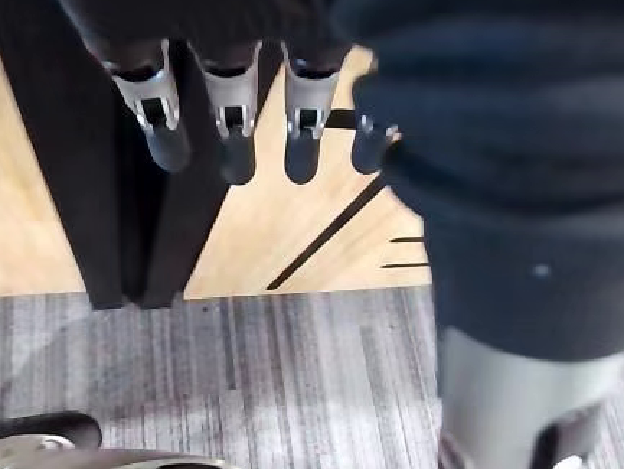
Operator: Depth to the spot at (554, 331), please. I need it in inches.
Robot: 2.3 in.
Operator: Distance between the spot at (271, 331) and the spot at (444, 336) please
I need it in inches.
Robot: 27.6 in.
Operator: Which lies at a shorter distance from the camera: the spot at (447, 277) or the spot at (271, 331)?
Robot: The spot at (447, 277).
Operator: What's the distance from my viewpoint to the spot at (466, 173) in inches?
Robot: 2.6 in.
